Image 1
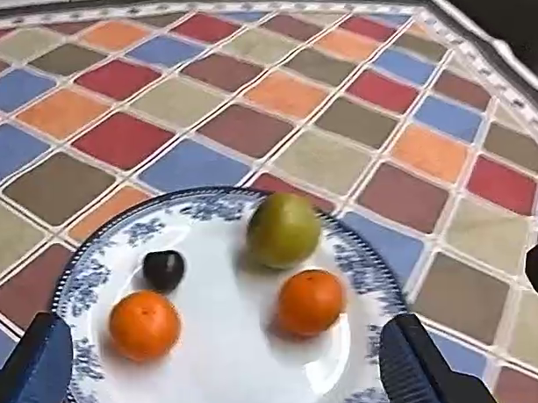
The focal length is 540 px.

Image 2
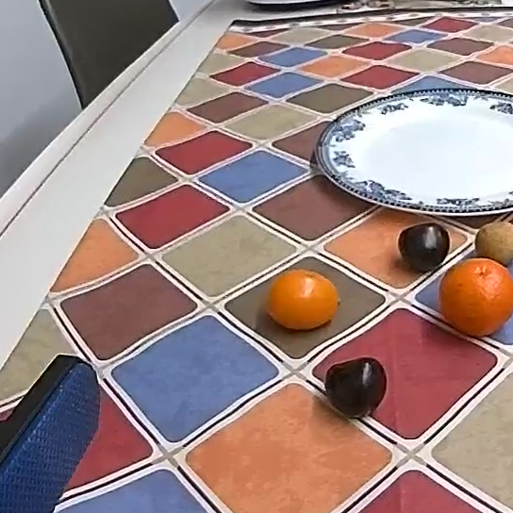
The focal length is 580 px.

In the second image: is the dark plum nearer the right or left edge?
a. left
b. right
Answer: b. right
